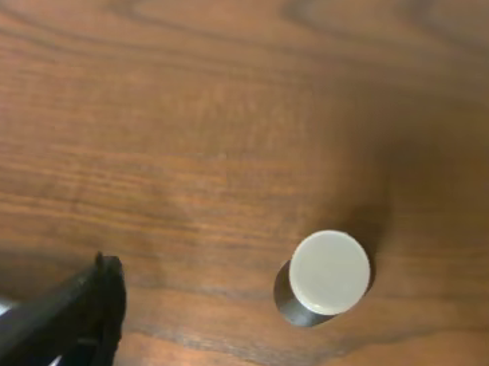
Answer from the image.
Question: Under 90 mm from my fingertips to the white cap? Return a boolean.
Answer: true

